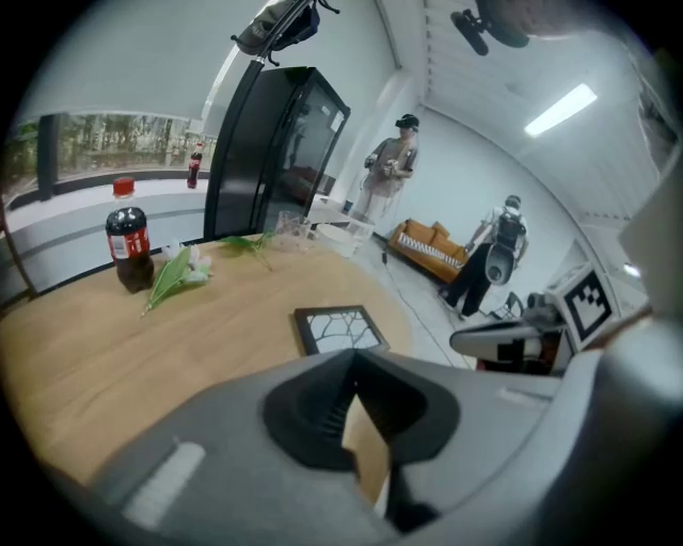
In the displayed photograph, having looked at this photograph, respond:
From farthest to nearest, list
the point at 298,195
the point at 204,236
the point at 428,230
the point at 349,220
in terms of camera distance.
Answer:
the point at 428,230 → the point at 349,220 → the point at 298,195 → the point at 204,236

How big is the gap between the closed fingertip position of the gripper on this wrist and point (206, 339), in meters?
0.186

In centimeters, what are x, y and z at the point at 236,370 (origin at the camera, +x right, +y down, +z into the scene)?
(-12.5, 11.6, 14.2)

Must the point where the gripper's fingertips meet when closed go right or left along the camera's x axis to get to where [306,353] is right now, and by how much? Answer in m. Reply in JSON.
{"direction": "left", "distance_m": 0.063}

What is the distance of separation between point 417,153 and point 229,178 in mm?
1601

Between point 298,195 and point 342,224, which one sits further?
point 342,224

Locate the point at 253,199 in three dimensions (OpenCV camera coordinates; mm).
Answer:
(-385, -279, 574)

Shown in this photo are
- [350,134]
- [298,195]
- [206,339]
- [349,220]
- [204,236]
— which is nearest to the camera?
[206,339]

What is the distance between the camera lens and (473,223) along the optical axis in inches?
87.69

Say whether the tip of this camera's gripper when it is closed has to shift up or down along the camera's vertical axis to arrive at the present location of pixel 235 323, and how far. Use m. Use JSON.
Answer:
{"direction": "down", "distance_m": 0.023}

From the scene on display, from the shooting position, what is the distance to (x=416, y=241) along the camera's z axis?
2.254 metres

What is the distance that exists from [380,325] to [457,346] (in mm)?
182

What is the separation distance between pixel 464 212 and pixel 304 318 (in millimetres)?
2999

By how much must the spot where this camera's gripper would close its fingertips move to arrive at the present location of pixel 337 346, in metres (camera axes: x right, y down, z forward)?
(-0.023, 0.064, 0.117)

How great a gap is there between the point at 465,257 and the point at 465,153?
175.0 centimetres

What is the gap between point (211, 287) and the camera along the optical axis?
208 mm

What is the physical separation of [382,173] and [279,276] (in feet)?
5.085

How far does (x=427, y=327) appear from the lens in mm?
1209

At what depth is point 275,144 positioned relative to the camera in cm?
46.9

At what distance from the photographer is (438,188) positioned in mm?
2292

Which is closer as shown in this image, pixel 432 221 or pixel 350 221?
pixel 350 221

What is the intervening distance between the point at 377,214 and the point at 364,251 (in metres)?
0.523

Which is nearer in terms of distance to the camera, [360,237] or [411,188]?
[360,237]

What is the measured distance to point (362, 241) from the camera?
1785 mm

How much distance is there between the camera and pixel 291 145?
0.514 m

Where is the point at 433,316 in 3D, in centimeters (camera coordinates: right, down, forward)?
(83.9, 47.2, 142.4)

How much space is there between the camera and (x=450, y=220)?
7.756 ft
